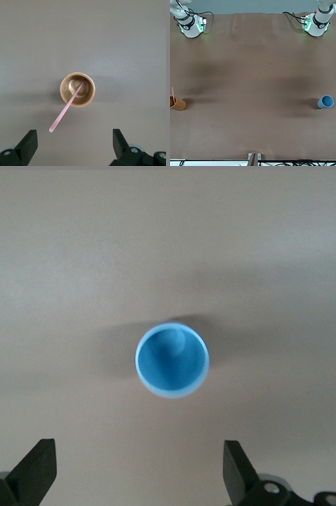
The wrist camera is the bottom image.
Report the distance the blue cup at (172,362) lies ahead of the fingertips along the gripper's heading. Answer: 24.2 centimetres
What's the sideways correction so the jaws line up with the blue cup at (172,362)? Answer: right by 3.1 centimetres
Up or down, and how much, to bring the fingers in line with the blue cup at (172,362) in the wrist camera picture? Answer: up by 2.3 centimetres
